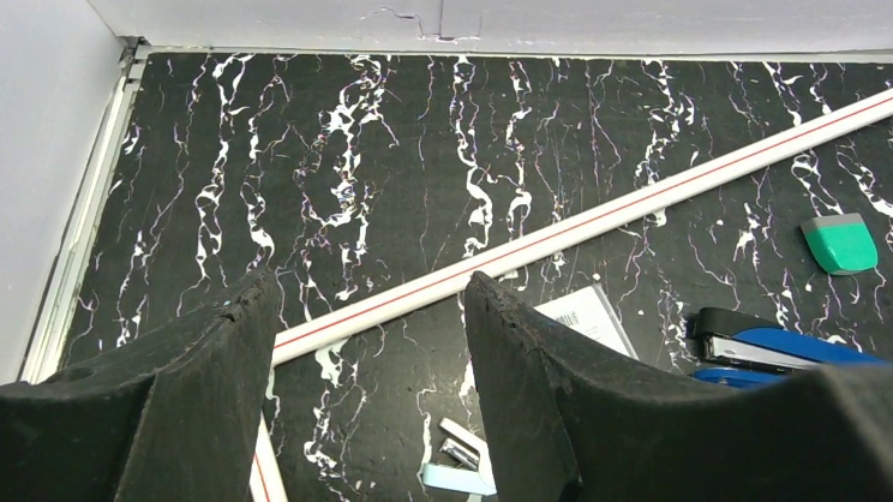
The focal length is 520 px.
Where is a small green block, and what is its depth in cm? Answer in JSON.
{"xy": [837, 234], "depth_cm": 46.2}
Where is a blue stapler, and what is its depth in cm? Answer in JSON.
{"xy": [748, 345], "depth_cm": 43.1}
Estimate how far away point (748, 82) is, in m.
0.554
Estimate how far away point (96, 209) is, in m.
0.545
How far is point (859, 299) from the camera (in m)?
0.460
